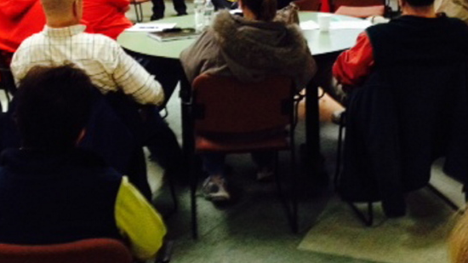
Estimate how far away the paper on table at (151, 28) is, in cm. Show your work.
Edge pixels: (129, 27), (177, 27)
True size ~ 30.1 cm
Size in the image = 177 - 129 = 48 px
Focal length ~ 740 px
Depth = focal length * true size / size in the image = 740 * 30.1 / 48 = 464.0 cm
